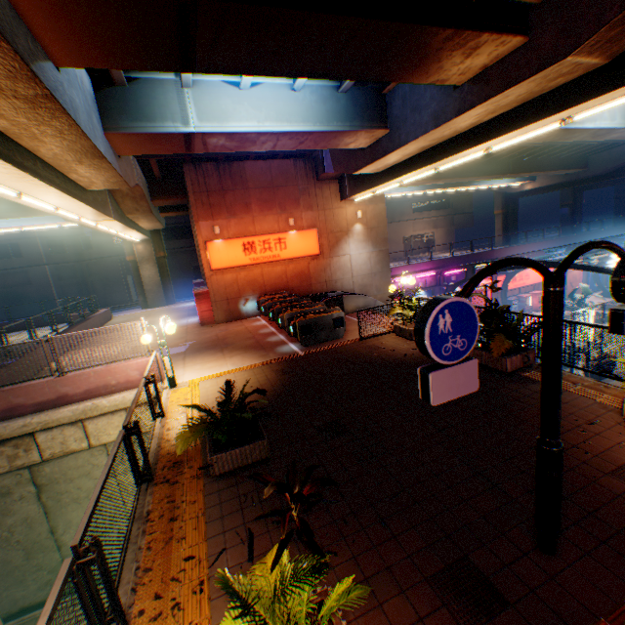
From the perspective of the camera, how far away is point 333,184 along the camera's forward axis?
19.6 meters

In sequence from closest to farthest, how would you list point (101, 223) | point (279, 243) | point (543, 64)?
point (543, 64) < point (101, 223) < point (279, 243)

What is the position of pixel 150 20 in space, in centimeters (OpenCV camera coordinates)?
(-263, -475, 508)

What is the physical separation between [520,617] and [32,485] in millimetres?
12264

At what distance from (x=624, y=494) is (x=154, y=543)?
6.41m

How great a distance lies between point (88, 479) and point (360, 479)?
9.47 m

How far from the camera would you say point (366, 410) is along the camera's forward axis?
7020 mm

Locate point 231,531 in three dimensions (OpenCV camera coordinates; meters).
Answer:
(-1.14, 3.09, 4.41)

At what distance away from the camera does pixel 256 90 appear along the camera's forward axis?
10.2 metres

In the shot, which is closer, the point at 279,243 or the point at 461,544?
the point at 461,544

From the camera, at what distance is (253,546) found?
4.14m

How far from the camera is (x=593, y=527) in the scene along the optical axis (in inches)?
149

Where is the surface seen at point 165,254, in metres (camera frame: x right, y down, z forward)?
(-13.73, -5.43, 29.20)

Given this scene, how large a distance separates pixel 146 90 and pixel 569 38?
34.6 feet

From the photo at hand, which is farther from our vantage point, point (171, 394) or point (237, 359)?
point (237, 359)

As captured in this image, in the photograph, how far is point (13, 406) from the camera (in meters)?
8.95

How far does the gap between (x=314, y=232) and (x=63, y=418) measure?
15.0 m

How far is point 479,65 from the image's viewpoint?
26.3 feet

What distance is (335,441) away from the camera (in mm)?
6074

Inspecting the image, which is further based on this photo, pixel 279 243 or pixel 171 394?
pixel 279 243

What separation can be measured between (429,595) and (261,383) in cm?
660

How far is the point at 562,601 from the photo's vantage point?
3113 mm

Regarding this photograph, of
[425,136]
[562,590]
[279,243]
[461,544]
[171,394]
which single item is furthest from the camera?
[279,243]
